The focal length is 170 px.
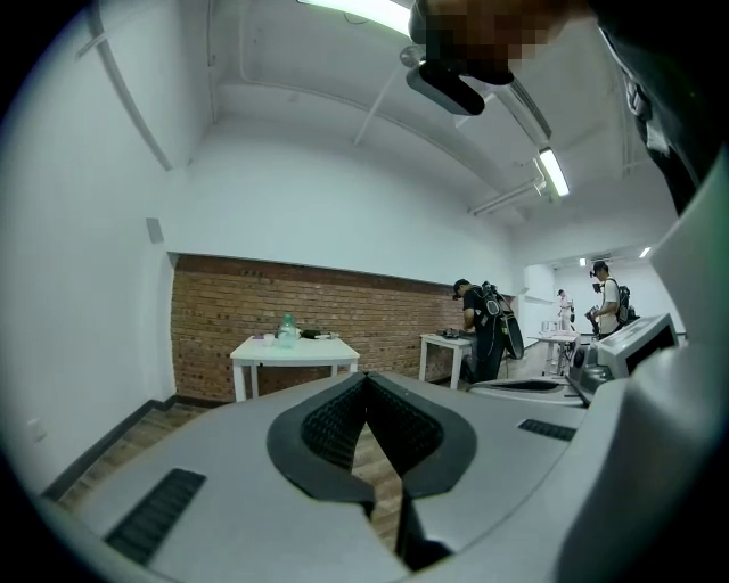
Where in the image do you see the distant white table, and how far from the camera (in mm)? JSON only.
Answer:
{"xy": [297, 355], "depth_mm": 1019}

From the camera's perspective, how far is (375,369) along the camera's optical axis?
1827 millimetres

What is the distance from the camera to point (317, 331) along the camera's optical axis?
5.034 ft

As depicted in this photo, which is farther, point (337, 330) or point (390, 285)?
point (390, 285)

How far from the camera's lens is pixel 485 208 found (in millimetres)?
2609

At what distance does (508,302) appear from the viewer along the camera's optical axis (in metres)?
3.186

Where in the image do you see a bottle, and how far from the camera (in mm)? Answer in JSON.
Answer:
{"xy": [286, 330], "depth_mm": 1141}

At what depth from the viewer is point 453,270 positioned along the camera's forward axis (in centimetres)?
230.1

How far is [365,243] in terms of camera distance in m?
1.771

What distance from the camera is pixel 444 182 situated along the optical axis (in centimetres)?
246.7

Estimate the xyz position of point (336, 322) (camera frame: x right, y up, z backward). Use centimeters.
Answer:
(-26.4, -33.6, -171.6)

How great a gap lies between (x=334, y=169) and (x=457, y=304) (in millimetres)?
2508

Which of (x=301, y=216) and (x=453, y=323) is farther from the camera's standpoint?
(x=453, y=323)

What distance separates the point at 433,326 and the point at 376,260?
1220 mm

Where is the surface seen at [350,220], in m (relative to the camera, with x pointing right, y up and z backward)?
(-0.129, 0.732, -1.728)

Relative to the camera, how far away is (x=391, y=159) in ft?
6.717

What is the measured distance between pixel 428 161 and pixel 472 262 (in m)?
1.726

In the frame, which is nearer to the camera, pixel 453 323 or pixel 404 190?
pixel 404 190

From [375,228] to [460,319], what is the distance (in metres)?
1.902
